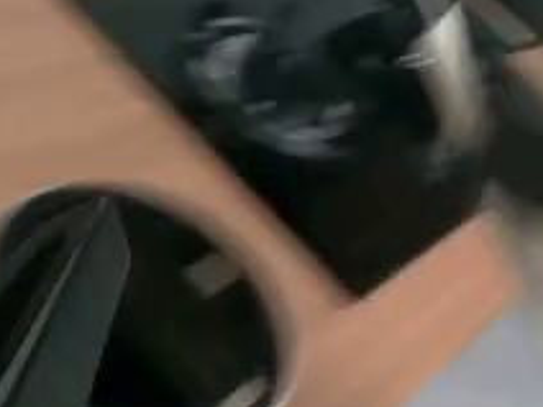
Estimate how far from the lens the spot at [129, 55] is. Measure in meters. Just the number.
0.72
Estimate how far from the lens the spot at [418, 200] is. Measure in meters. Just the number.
0.77
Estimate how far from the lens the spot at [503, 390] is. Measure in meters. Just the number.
1.91
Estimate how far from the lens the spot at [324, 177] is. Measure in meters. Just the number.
0.74
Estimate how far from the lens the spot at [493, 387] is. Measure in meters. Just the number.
1.90
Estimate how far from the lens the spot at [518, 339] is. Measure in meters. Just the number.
1.99
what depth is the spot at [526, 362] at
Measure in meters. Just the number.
1.97
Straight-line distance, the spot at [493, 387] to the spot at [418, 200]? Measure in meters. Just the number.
1.26
